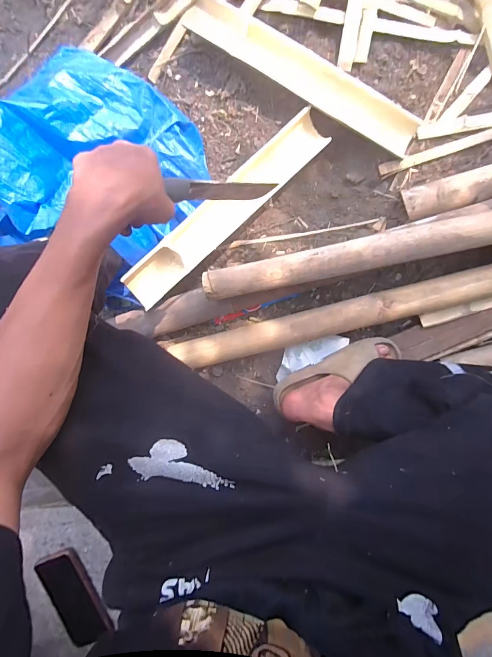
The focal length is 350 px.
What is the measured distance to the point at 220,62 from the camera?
2.271ft

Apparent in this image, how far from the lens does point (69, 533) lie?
59.9cm

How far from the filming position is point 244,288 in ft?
2.120

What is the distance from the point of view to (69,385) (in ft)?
1.002

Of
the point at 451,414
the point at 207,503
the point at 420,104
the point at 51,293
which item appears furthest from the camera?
the point at 420,104

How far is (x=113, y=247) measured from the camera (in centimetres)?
62.6

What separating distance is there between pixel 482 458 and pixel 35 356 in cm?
48.1

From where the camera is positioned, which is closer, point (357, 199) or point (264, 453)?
point (264, 453)

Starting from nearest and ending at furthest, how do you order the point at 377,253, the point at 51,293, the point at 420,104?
the point at 51,293 → the point at 377,253 → the point at 420,104

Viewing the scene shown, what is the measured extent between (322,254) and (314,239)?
0.141m

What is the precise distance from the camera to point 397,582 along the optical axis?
1.301ft

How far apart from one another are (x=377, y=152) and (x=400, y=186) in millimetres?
85

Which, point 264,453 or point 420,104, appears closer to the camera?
point 264,453

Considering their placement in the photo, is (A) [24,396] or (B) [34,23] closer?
(A) [24,396]

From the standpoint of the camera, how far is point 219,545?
389 millimetres

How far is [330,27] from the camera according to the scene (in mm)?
662

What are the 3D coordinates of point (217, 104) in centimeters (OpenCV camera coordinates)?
(-6.3, -49.2, 71.6)

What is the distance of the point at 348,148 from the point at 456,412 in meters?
0.556

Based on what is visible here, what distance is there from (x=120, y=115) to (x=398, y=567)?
0.842 meters

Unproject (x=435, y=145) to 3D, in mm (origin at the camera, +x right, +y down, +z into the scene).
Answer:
(388, -377, 684)

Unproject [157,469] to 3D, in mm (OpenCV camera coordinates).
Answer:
(-90, 140, 365)

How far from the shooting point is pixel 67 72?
61.9 centimetres

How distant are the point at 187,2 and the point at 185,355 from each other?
0.723 metres
